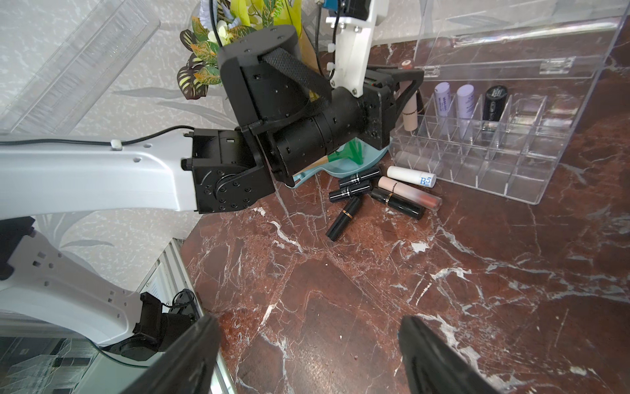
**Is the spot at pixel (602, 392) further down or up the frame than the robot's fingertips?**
down

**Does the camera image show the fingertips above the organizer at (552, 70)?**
no

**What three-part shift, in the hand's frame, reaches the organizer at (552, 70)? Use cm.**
right 23.6 / up 9.6 / forward 18.4

